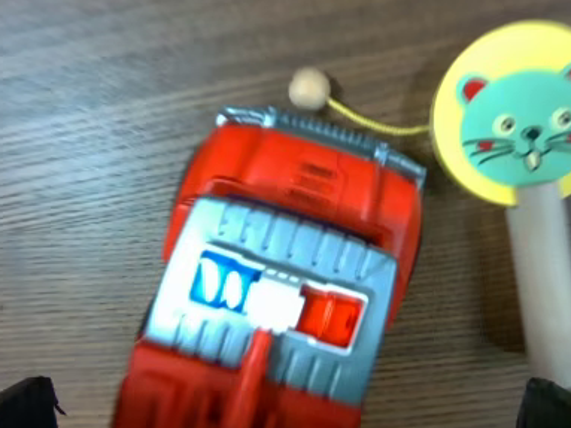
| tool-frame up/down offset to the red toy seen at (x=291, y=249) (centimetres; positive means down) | -3 |
